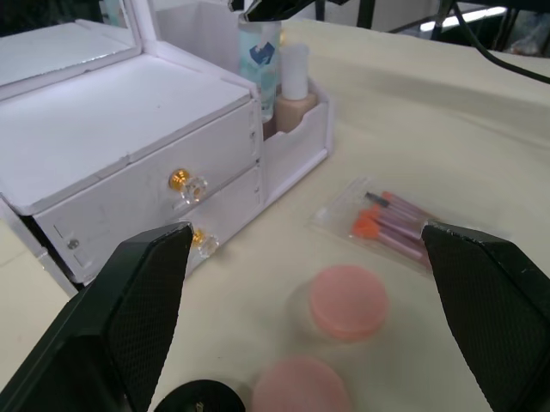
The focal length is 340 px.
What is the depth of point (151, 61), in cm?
28.7
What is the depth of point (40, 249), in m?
0.163
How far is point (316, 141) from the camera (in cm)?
34.4
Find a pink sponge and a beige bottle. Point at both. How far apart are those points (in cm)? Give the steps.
Pink sponge: at (348, 298), depth: about 23.6 cm
Beige bottle: at (295, 102), depth: about 31.9 cm
Gap in the image plane: about 16.5 cm
Depth gap = 31.9 - 23.6 = 8.3 cm
Total distance = sqrt(gap in the image plane^2 + depth gap^2) = sqrt(16.5^2 + 8.3^2) = 18.5 cm
